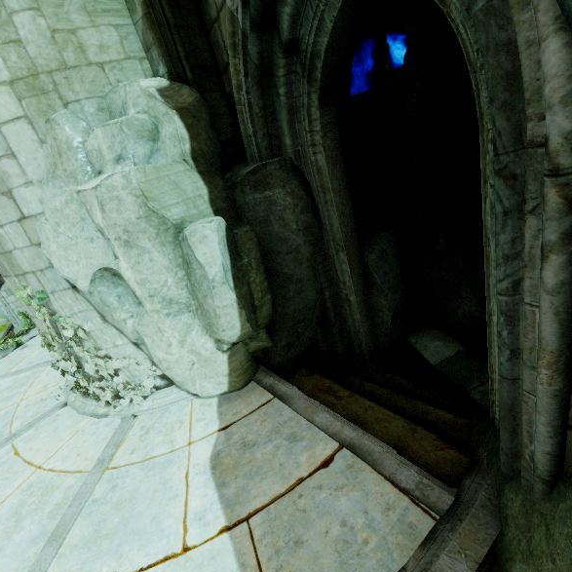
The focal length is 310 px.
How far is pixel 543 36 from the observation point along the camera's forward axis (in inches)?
47.7

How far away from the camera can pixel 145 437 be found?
5.07m

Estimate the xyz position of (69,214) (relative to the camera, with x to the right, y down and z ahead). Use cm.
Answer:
(-298, -99, 434)

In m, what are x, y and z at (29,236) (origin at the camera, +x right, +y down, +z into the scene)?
(-3.77, -0.74, 4.64)

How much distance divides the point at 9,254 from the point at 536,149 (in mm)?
6525

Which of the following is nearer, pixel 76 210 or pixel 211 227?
pixel 211 227

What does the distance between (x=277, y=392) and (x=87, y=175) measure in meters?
4.13

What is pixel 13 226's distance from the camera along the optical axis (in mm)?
4612

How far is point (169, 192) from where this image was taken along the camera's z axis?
12.9ft

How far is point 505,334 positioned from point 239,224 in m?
3.54

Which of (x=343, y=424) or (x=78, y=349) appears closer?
(x=343, y=424)

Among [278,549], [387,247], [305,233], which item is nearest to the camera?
[278,549]

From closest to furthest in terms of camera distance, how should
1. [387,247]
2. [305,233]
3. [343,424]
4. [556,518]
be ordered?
[556,518]
[343,424]
[305,233]
[387,247]

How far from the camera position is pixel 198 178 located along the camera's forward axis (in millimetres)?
4219

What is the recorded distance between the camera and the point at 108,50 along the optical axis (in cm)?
408

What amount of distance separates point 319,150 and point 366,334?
10.5 ft

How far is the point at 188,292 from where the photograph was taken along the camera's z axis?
4524 mm

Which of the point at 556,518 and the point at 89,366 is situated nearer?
the point at 556,518

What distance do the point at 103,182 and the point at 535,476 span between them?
4966mm

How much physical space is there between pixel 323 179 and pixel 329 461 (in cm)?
377

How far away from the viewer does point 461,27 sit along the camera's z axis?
217 centimetres

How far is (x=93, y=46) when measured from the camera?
400cm

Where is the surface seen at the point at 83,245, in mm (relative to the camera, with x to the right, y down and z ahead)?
(-2812, -573, 4373)
